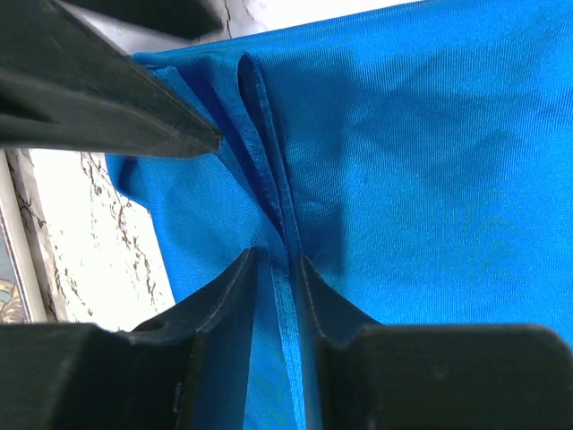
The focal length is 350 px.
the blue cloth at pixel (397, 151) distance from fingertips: 67 mm.
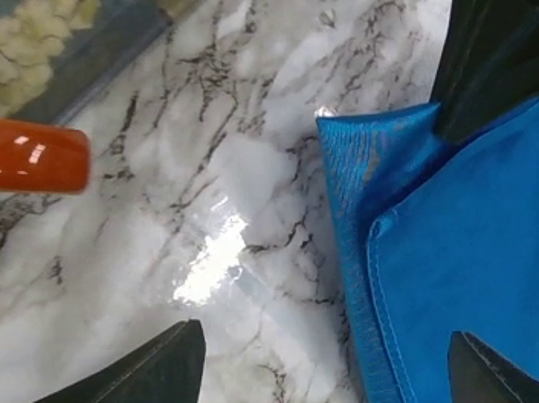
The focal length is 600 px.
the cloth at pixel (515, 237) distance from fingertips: 163 mm.
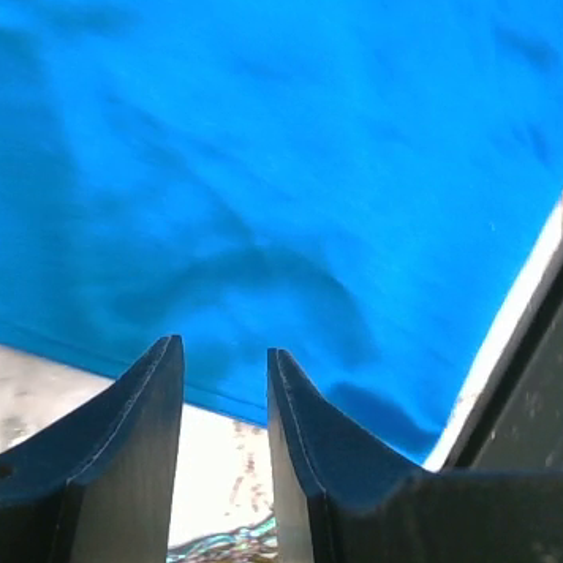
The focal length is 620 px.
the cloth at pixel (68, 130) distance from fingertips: 69 mm.
